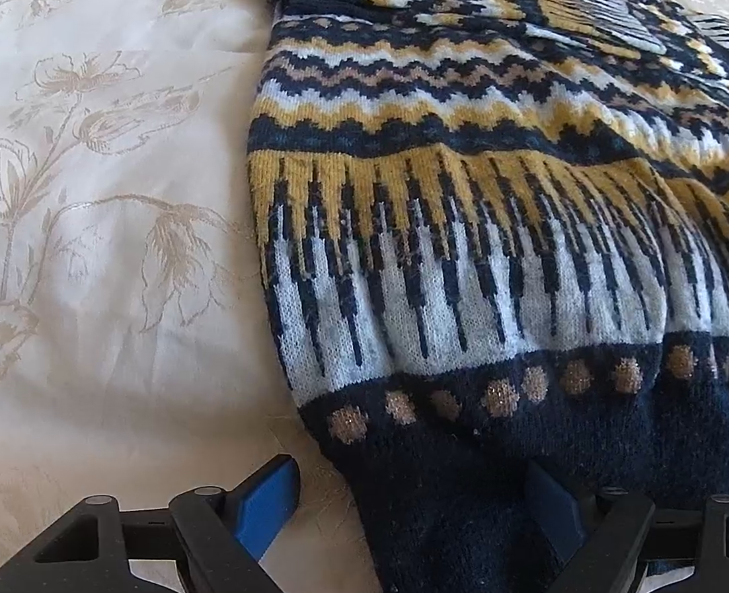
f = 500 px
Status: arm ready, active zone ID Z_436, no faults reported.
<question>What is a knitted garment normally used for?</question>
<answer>It is worn to keep the body warm.</answer>
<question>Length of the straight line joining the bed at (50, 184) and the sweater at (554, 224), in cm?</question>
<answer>Estimated: 18.6 cm.</answer>
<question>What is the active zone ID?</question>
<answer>The active zone ID is Z_436.</answer>
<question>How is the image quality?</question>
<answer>Fairly clear, slightly soft</answer>
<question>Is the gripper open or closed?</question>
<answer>The gripper is open.</answer>
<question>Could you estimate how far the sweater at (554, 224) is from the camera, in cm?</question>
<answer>15.8 cm, roughly.</answer>
